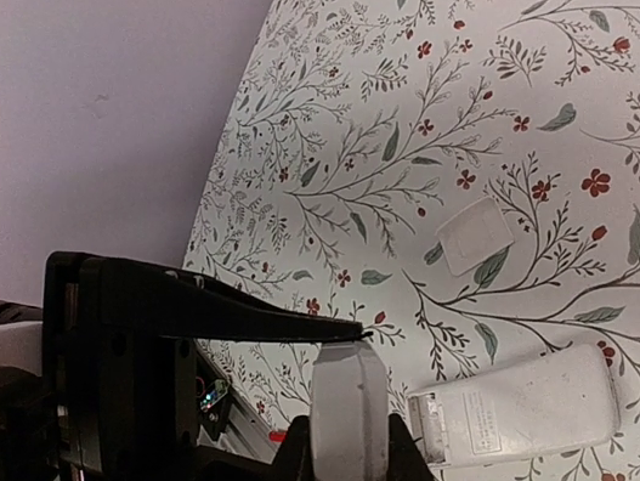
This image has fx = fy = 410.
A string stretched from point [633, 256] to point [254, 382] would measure 14 in.
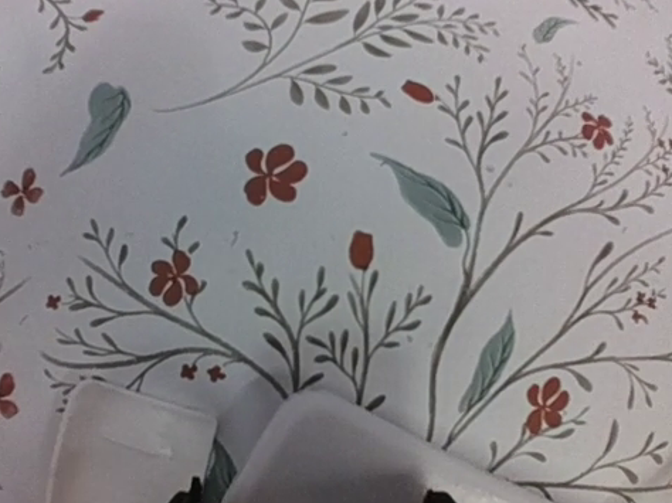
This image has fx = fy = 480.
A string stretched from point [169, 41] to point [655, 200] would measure 6 in.
